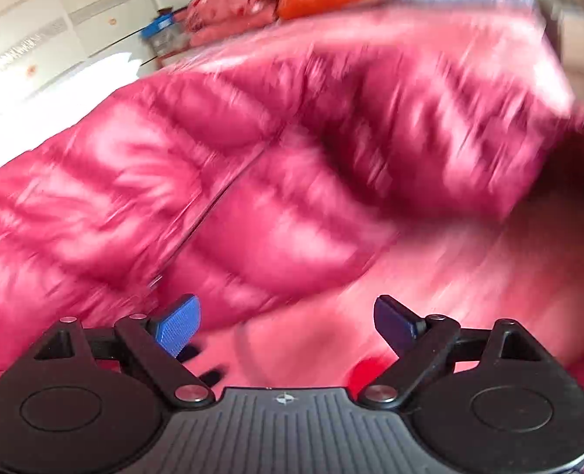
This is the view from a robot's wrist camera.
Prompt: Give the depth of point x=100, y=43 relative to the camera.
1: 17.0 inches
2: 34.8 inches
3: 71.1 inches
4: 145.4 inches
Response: 3

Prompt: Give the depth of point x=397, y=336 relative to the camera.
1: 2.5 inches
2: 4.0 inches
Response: 2

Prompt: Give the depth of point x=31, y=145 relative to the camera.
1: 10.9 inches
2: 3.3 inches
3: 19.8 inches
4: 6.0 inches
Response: 1

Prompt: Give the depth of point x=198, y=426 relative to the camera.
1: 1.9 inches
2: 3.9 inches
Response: 1

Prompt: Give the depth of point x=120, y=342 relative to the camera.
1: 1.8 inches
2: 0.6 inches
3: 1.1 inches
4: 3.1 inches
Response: 4

